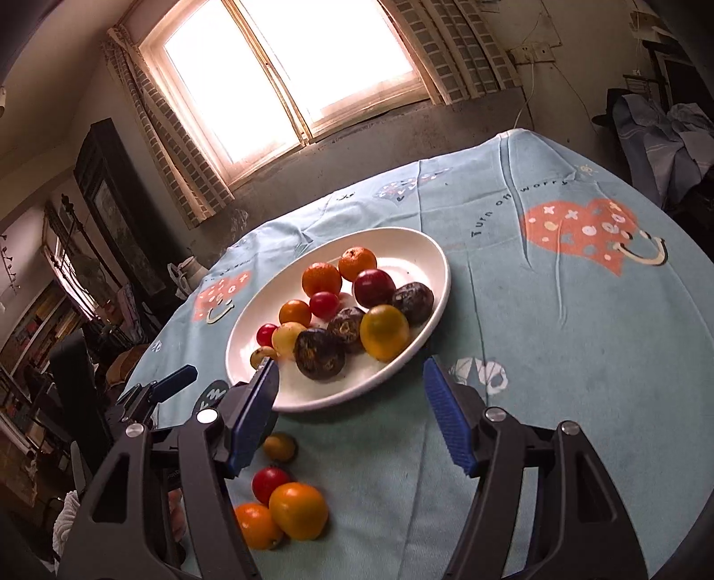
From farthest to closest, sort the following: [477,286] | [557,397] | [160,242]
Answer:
[160,242] → [477,286] → [557,397]

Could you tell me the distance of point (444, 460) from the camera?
0.137m

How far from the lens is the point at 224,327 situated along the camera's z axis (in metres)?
0.401

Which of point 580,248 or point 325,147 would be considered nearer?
point 580,248

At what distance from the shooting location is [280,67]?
82.3cm

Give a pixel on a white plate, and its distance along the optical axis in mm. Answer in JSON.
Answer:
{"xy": [429, 250], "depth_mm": 277}

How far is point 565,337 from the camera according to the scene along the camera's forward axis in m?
0.145

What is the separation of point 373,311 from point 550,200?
0.837ft

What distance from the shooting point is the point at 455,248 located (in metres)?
0.280

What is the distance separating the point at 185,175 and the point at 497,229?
1358 mm

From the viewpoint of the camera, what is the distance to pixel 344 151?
104.1 centimetres

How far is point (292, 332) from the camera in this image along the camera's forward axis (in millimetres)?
252

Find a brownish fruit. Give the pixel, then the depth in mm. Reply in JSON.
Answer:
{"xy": [279, 446], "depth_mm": 181}

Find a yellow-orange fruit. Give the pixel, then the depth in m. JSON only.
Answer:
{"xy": [384, 325], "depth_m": 0.203}

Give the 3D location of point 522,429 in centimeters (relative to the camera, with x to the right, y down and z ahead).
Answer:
(5.1, 4.1, 6.3)

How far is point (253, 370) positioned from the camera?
27.1 centimetres

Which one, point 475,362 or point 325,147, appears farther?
point 325,147

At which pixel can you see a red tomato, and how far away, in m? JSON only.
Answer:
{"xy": [269, 482], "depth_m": 0.156}

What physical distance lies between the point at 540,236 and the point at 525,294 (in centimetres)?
8.2

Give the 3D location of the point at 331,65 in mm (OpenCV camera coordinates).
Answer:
(-89, -902, 816)

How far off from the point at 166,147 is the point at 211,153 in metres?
0.271
